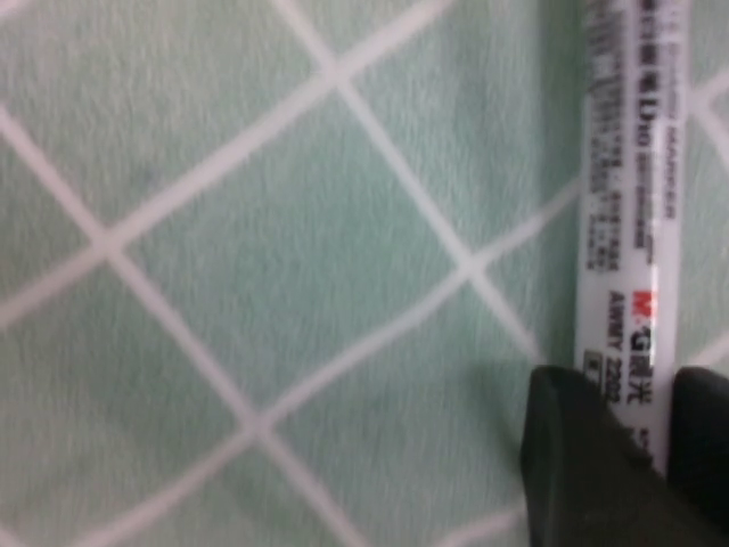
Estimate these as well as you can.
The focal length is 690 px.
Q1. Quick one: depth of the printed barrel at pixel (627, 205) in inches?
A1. 4.2 in

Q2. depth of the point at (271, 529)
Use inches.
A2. 4.7 in

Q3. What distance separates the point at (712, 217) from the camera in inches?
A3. 4.7 in

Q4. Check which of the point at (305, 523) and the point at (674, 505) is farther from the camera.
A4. the point at (305, 523)

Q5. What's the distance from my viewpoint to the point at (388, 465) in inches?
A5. 4.7 in

